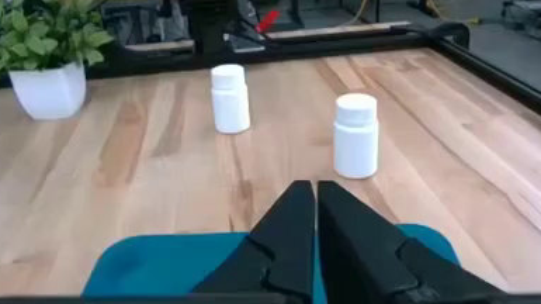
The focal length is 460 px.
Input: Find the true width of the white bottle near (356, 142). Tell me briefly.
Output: Around 38mm, I'd say.
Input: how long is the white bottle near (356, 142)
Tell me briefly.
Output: Best guess, 77mm.
